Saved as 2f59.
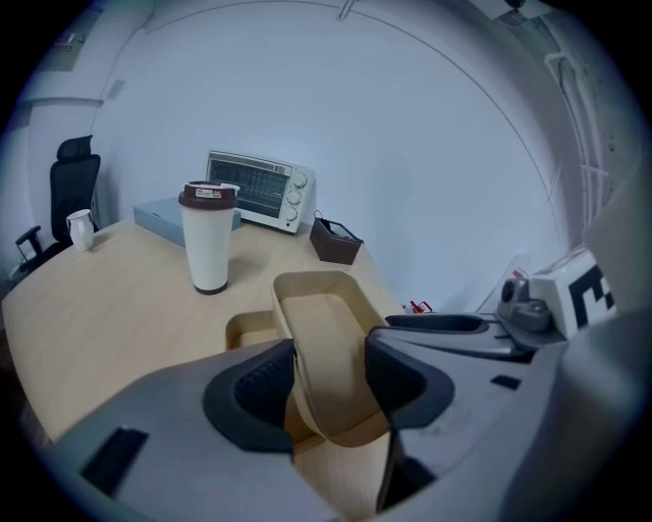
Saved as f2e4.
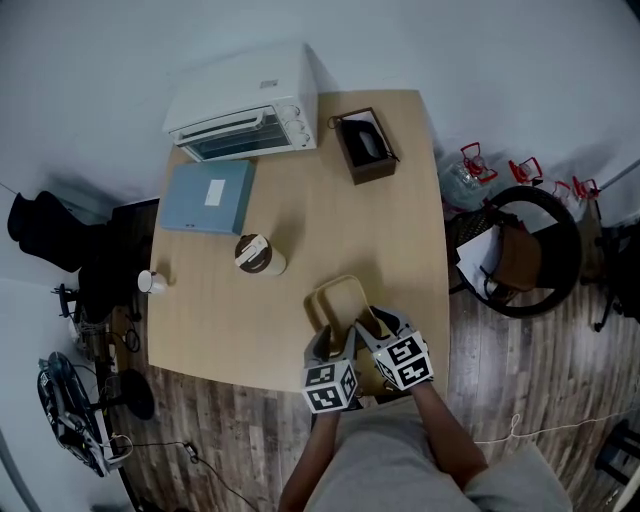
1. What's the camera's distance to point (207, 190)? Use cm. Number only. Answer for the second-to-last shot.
15.9
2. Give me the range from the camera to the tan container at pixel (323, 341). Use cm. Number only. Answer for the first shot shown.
13.2
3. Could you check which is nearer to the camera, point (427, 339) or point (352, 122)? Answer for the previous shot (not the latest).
point (427, 339)
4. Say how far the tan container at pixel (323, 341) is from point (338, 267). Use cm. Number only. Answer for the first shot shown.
38.0
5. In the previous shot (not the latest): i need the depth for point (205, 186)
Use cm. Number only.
16.7
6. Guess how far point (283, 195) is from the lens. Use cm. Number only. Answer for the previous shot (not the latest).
52.3
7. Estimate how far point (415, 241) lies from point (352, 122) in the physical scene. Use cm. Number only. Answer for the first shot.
78.2
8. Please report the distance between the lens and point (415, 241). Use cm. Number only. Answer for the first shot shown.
91.1
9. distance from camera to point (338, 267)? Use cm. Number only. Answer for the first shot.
50.6
